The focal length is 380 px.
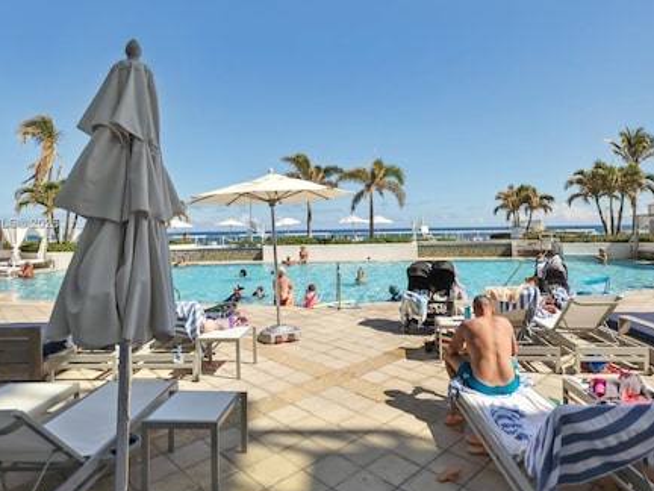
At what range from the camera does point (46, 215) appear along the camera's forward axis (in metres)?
23.7

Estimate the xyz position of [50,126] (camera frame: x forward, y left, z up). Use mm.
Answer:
(22908, 15871, 6947)

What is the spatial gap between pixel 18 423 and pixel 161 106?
1671mm

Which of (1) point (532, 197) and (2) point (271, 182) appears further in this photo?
(1) point (532, 197)

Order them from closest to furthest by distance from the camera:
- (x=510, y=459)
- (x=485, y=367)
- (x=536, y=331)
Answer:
(x=510, y=459), (x=485, y=367), (x=536, y=331)

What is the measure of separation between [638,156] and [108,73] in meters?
31.2

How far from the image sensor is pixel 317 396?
4.06m

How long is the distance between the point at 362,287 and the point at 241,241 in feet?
40.7

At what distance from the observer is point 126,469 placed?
1.96 m

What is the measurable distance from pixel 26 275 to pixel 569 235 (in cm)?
2793

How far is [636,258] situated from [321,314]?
1856 centimetres

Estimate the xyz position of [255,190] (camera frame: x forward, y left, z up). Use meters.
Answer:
(5.78, 1.05, 0.84)

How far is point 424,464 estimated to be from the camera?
283 cm

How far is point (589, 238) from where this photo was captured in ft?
69.1

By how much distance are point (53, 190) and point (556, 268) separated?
25.1m

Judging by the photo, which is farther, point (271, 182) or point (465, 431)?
point (271, 182)

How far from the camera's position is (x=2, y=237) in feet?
60.7

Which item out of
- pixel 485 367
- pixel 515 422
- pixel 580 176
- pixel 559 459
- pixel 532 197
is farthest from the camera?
pixel 532 197

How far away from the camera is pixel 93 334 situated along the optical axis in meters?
1.80

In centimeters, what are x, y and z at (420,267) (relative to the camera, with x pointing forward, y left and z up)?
(676, -168, -38)

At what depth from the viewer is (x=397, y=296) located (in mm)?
10141

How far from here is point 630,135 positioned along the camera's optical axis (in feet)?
77.8

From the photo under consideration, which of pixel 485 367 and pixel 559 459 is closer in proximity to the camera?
pixel 559 459
